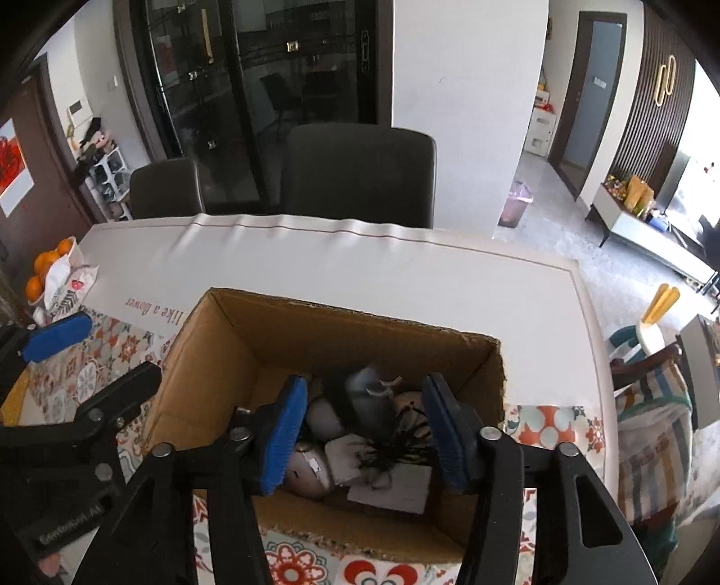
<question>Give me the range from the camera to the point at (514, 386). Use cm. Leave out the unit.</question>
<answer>30.5</answer>
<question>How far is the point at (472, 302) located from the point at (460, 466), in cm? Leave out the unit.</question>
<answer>34.1</answer>
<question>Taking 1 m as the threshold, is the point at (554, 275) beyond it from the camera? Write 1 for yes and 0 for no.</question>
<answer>0</answer>
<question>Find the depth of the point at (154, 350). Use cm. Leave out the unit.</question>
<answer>33.9</answer>
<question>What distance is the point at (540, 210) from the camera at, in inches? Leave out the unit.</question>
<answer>69.9</answer>
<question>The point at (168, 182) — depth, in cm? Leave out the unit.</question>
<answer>54.1</answer>
